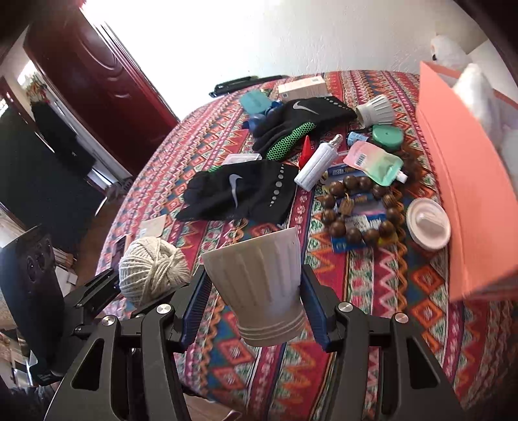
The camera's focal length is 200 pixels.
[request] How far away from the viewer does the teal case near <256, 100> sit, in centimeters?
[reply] 44.1 cm
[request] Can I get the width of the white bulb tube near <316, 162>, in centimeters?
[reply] 2.8 cm
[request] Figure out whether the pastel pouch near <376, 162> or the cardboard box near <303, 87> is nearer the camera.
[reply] the pastel pouch
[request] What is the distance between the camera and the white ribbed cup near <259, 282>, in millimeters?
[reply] 91 mm
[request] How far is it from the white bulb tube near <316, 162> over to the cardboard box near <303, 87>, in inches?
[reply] 10.6 in
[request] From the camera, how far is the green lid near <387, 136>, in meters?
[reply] 0.255 m
